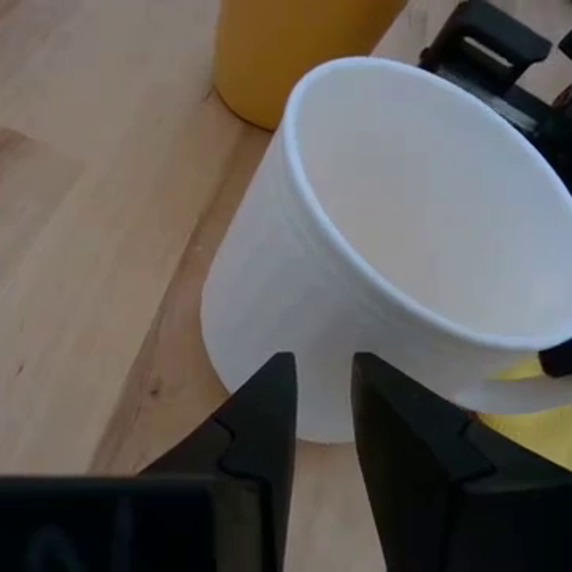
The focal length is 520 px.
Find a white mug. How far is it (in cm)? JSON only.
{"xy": [407, 253], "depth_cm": 17.3}
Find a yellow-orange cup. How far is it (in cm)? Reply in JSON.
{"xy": [280, 37], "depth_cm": 20.9}
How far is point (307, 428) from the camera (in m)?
0.15
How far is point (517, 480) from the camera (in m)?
0.06
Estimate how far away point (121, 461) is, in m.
0.15
